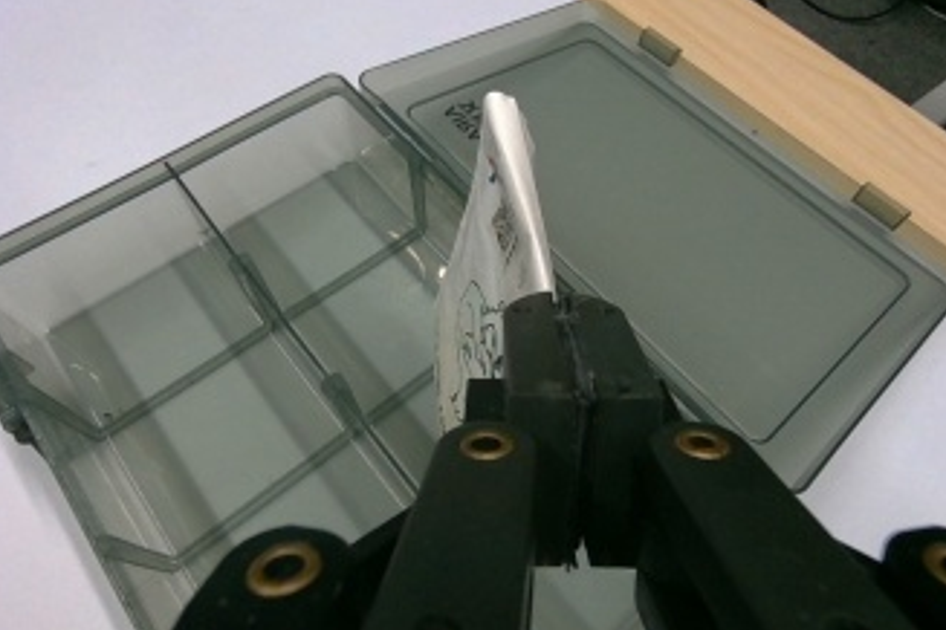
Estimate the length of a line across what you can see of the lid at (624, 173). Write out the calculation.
True span: about 20.2 cm
Edges: (462, 41), (884, 383)
Span in the image = sqrt((884 - 462)^2 + (383 - 41)^2) = 543 px
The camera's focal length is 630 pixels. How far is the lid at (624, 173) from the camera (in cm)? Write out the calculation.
Depth = focal length * true span / span in the image = 630 * 20.2 / 543 = 23.4 cm
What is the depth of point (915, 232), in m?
0.23
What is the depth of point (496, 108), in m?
0.12
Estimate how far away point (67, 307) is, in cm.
20.7
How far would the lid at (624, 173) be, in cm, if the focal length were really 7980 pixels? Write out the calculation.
Depth = focal length * true span / span in the image = 7980 * 20.2 / 543 = 296.9 cm
